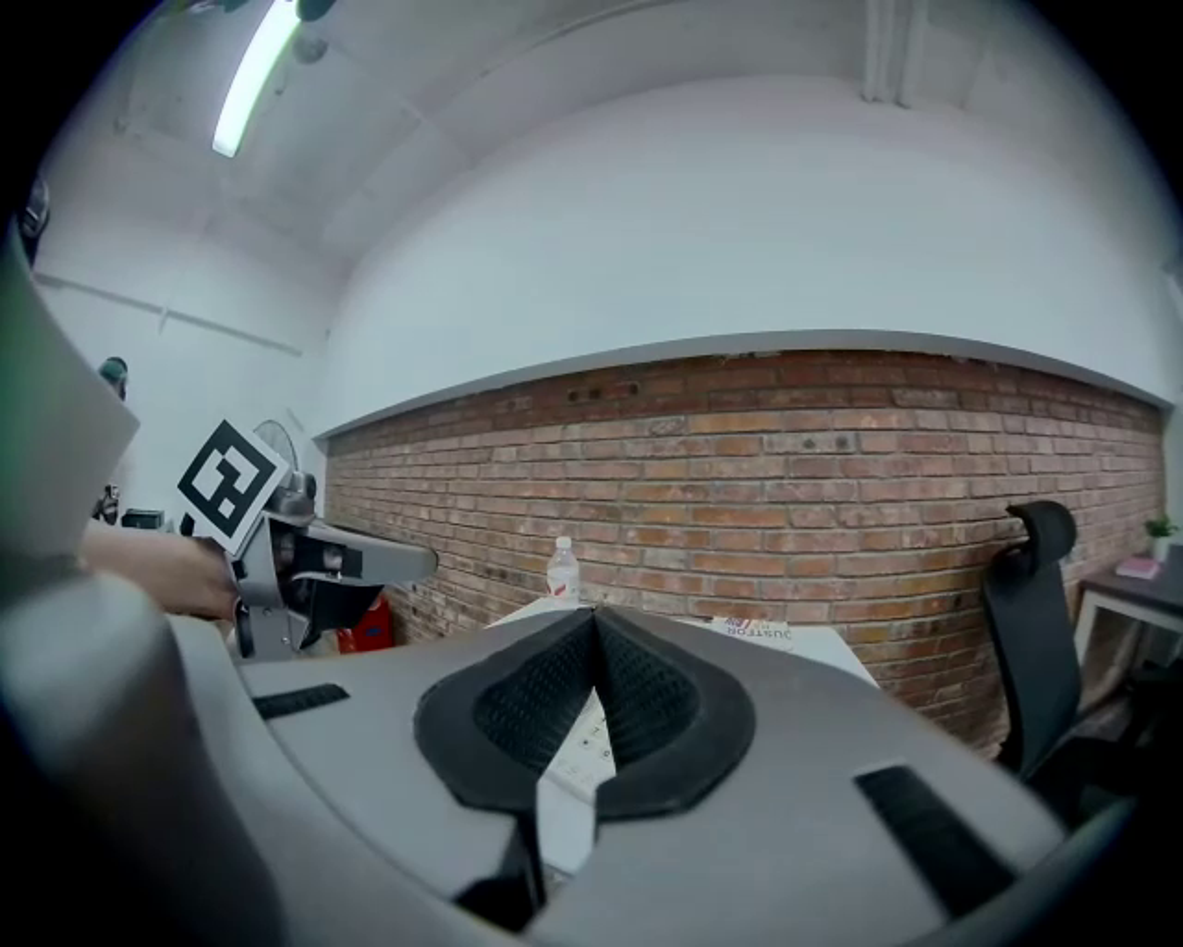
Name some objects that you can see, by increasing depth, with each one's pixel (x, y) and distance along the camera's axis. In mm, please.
1. clear plastic bottle: [562, 568]; 577 mm
2. red plastic object: [376, 631]; 1028 mm

